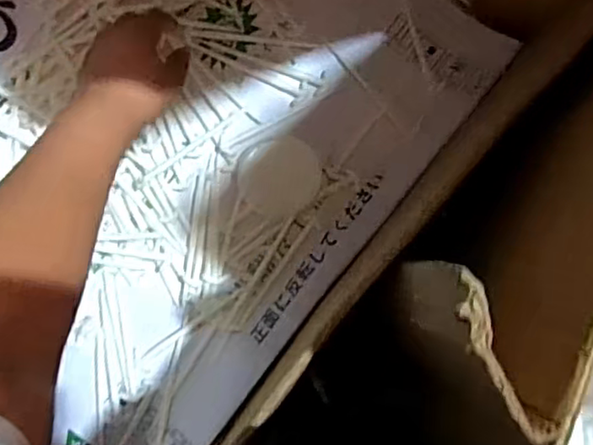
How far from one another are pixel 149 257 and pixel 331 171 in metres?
0.20

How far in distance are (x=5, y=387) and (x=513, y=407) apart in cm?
22.3

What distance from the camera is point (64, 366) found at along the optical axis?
2.081ft

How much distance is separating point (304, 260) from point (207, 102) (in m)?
0.18

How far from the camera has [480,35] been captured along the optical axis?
636mm

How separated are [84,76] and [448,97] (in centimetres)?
34.2

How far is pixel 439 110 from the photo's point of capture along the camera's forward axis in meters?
0.62

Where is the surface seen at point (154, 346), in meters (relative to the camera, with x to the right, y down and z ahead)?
(-0.138, 0.120, 0.633)

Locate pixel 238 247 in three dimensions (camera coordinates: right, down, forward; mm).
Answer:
(-58, 24, 634)

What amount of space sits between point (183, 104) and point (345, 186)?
0.18 meters

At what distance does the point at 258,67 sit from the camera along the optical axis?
0.64 metres

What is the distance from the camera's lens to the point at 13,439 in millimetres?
282

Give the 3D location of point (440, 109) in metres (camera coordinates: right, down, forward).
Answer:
(0.141, -0.111, 0.625)

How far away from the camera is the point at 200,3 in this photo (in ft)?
2.05

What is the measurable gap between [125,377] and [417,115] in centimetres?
38.2

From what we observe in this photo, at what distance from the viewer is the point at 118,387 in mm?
632

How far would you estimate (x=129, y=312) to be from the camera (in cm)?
63.2

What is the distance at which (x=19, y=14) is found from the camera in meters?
0.61
